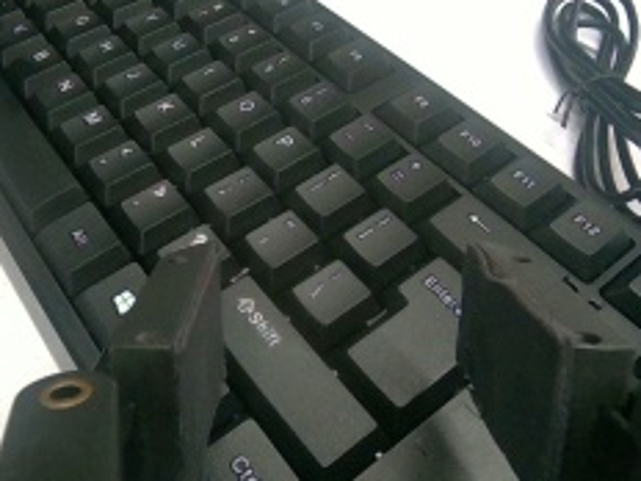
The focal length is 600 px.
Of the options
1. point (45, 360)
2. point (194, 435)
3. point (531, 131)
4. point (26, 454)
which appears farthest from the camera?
point (531, 131)

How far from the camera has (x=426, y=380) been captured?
0.404ft

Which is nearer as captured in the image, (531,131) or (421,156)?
(421,156)

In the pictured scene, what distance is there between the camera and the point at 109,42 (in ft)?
0.627

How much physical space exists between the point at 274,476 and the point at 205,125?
0.342ft

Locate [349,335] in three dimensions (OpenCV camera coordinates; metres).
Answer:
(0.006, 0.021, 0.133)

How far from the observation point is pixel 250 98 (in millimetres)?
174

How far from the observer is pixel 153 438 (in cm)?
7.1

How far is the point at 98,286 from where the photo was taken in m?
0.136

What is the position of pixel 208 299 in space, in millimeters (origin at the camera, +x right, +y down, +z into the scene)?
(-16, 9, 85)

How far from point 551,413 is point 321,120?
11.4 cm

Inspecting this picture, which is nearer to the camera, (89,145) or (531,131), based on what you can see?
(89,145)

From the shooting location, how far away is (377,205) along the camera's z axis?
155mm

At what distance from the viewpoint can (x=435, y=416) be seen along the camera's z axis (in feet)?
0.402

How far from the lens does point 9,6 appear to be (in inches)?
8.11

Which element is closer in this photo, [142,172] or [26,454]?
[26,454]

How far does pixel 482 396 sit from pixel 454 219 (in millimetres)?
62

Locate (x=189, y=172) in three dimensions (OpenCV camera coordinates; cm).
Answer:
(-3.4, -1.8, 15.6)

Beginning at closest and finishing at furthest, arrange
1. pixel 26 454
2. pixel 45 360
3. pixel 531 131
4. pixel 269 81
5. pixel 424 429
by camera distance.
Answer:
pixel 26 454 → pixel 424 429 → pixel 45 360 → pixel 269 81 → pixel 531 131

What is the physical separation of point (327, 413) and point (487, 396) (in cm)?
3.8

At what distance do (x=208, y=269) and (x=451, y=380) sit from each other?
62 mm

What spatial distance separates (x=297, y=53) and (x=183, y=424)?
0.490ft

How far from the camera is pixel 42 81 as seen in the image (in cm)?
18.1
